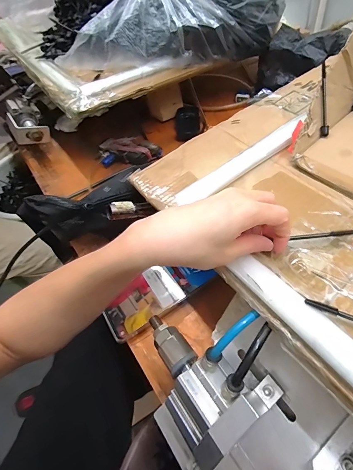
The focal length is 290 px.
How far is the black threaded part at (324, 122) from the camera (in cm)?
38.6
